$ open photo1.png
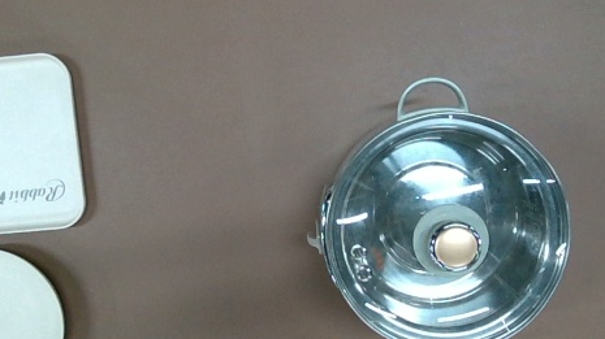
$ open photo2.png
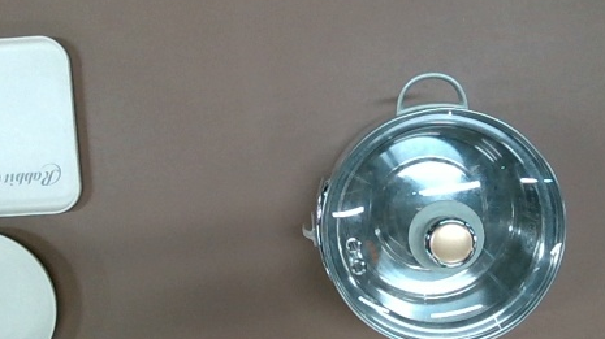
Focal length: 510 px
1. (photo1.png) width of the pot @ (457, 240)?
24.7 cm
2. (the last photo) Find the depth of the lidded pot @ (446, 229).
44.7 cm
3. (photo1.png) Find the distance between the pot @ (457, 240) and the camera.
44.5 cm
